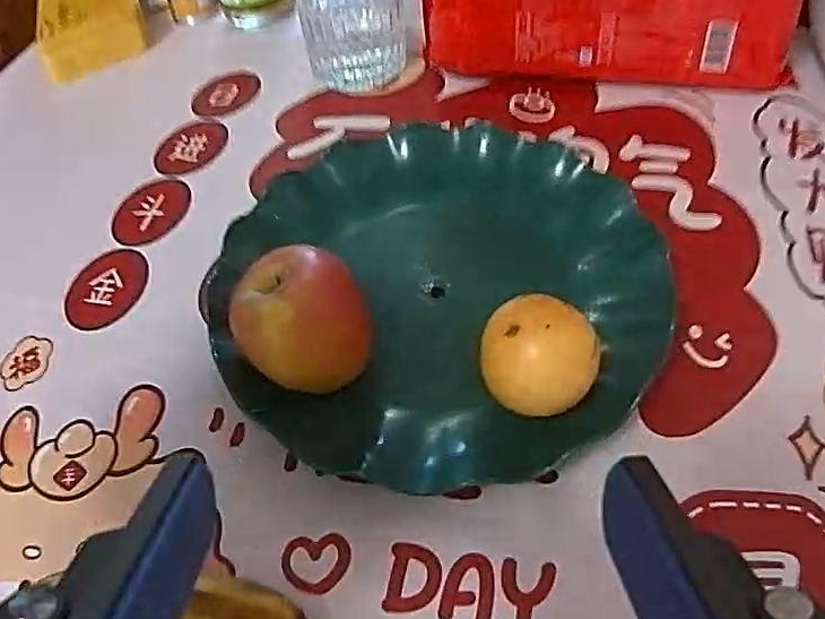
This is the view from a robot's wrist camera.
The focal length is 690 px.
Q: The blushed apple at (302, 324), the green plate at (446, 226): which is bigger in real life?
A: The green plate.
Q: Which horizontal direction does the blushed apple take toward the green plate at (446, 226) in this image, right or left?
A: Right.
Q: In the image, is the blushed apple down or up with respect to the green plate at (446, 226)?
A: Down.
